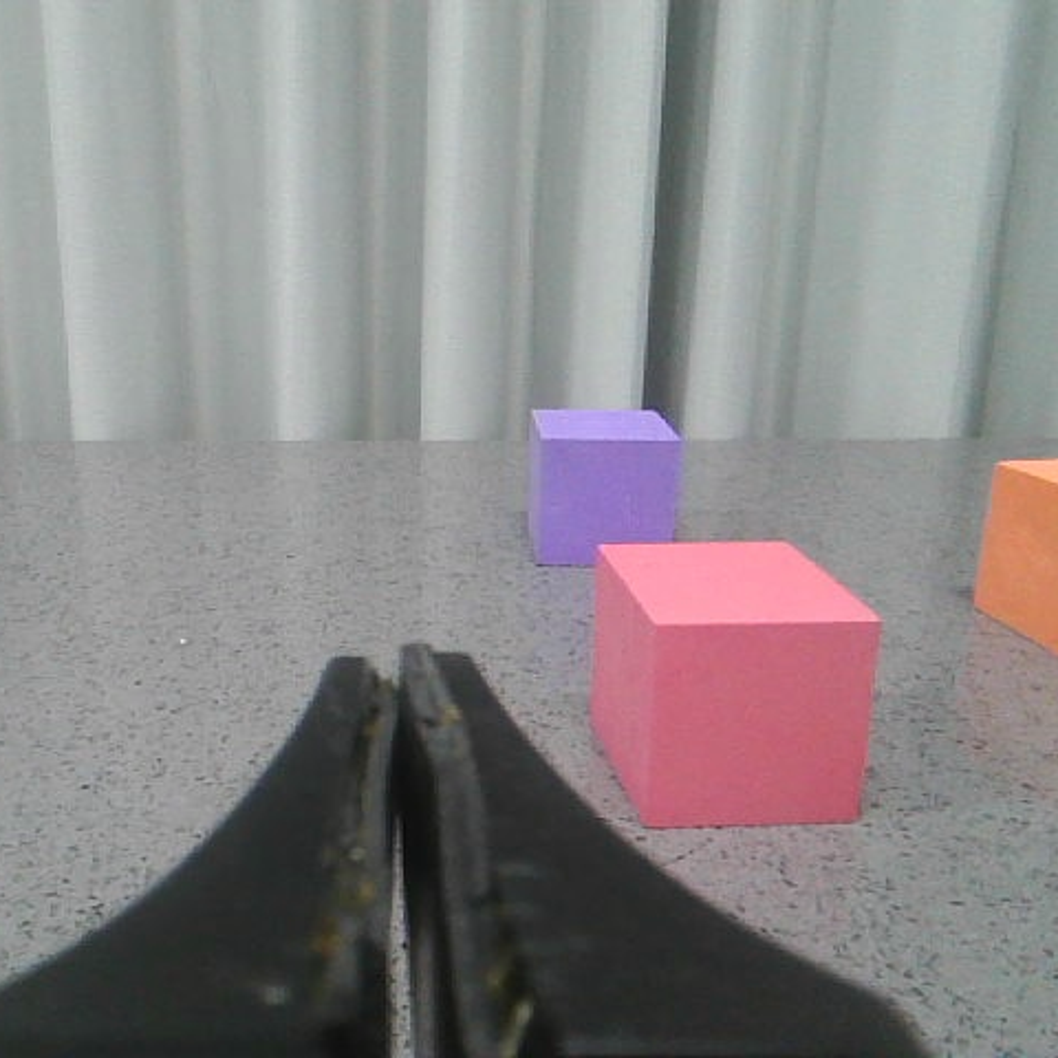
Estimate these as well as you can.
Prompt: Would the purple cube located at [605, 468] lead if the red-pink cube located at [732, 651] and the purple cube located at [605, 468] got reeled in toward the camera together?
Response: no

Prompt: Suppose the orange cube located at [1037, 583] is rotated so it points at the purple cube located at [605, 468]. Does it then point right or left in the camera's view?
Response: left

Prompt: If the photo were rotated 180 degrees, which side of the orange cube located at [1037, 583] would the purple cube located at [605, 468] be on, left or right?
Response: right

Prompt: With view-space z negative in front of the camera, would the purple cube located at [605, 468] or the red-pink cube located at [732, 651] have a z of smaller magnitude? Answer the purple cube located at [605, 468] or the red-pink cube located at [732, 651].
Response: the red-pink cube

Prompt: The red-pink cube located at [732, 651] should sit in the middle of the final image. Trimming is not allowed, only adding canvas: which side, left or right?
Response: right

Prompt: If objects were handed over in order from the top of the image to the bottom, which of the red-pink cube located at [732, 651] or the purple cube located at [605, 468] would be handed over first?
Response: the purple cube

